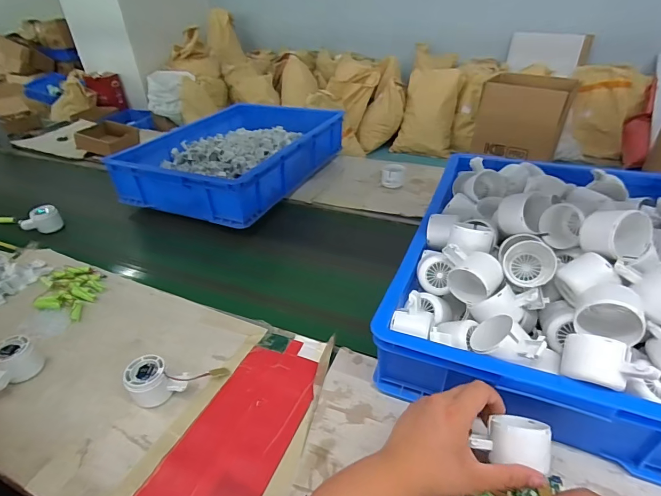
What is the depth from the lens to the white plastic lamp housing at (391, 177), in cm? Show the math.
Edges: (381, 176), (405, 176)
Actual size parallel to the image plane ≈ 6.6 cm
Size in pixels = 405 − 381 = 24 px
Focal length ≈ 390 px
Distance = focal length × actual size / size in pixels = 390 × 6.6 / 24 = 107.2 cm
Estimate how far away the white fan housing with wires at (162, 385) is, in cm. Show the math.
Edges: (138, 406), (225, 367)
Actual size parallel to the image plane ≈ 13.8 cm
Size in pixels = √((225 − 138)² + (406 − 367)²) = 95 px
Distance = focal length × actual size / size in pixels = 390 × 13.8 / 95 = 56.7 cm
